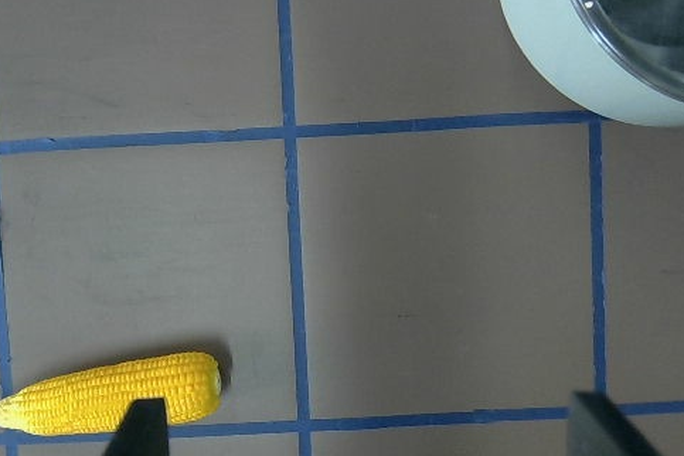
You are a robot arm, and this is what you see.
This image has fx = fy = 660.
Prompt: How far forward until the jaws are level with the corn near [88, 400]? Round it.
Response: Something like 31 centimeters.

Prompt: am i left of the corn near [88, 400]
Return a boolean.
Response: False

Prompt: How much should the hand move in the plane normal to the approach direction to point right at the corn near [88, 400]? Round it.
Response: Move the gripper 18 centimeters to the left and 14 centimeters down.

